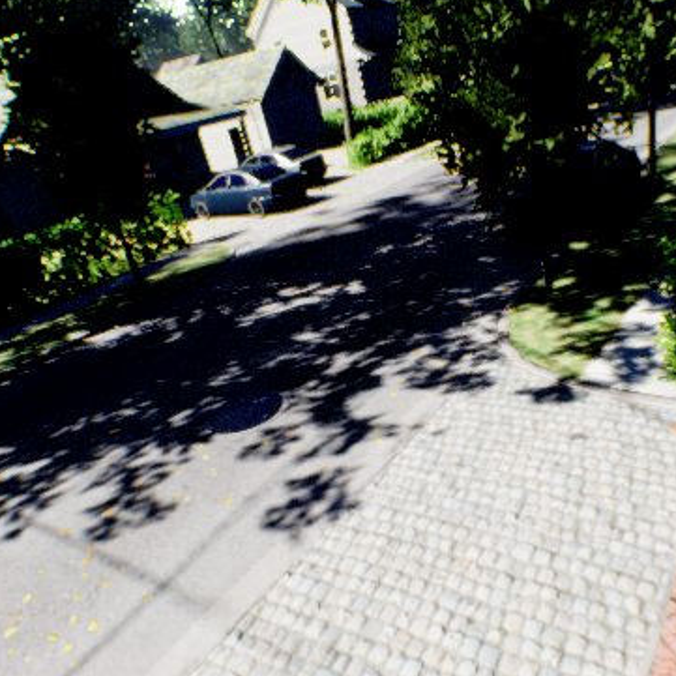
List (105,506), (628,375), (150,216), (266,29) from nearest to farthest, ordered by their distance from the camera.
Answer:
(628,375) < (105,506) < (150,216) < (266,29)

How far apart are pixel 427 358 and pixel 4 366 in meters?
9.08

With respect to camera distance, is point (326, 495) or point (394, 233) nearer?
point (326, 495)

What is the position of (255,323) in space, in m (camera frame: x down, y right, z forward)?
(-0.26, -1.56, 12.33)

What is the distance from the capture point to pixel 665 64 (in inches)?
522

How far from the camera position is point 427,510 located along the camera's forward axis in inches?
233

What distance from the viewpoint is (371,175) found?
2523 cm

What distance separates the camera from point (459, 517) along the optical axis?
223 inches

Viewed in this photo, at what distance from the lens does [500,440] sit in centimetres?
666

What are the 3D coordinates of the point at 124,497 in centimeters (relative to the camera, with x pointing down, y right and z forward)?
(199, -258, 767)

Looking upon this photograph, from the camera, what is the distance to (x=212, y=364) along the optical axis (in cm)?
1090

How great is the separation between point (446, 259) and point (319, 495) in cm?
794

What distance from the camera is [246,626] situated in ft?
17.1

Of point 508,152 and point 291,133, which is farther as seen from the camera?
point 291,133

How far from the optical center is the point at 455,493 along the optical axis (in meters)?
6.03

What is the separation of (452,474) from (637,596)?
2.32 m

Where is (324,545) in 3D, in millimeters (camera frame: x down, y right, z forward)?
(2076, -104, 5881)

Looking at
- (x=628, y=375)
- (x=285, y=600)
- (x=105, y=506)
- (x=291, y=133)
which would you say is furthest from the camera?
(x=291, y=133)

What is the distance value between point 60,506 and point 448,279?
25.6ft

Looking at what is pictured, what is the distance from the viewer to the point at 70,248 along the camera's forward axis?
56.1 feet

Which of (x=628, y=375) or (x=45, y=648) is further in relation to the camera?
(x=628, y=375)

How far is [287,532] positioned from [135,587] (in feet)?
5.08

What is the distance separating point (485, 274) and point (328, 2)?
19849 millimetres
